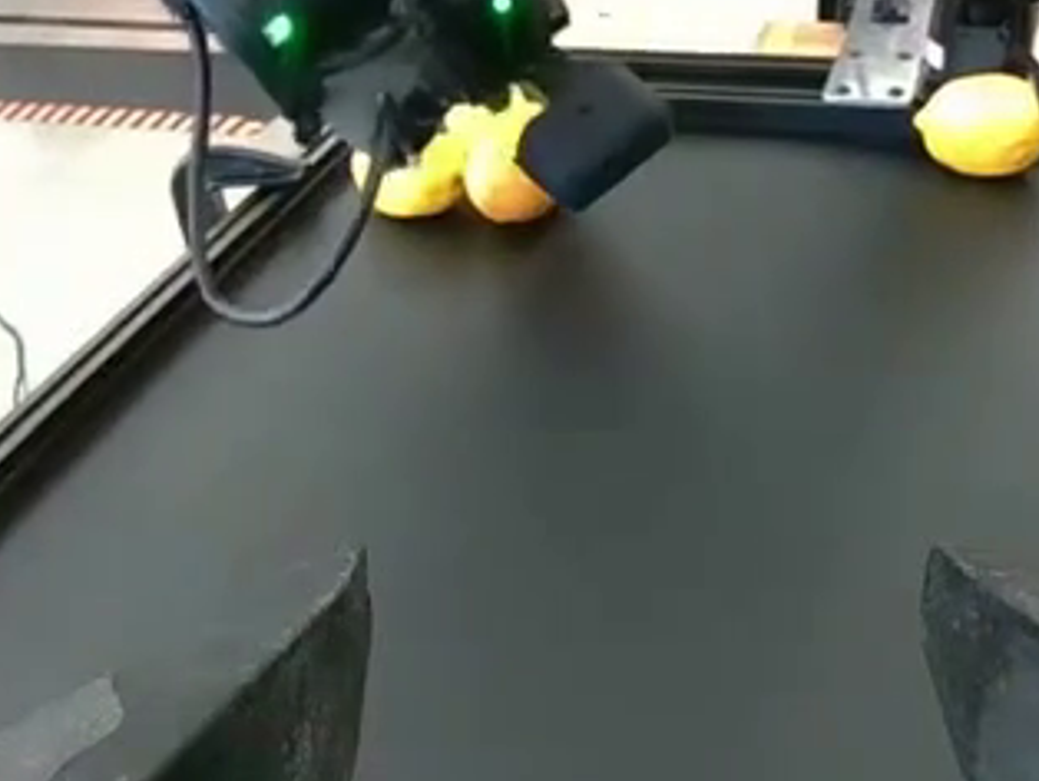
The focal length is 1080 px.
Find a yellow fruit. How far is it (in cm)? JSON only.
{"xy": [984, 124], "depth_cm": 56.3}
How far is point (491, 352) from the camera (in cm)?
50.1
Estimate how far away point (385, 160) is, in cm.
45.7
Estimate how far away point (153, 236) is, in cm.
242.3
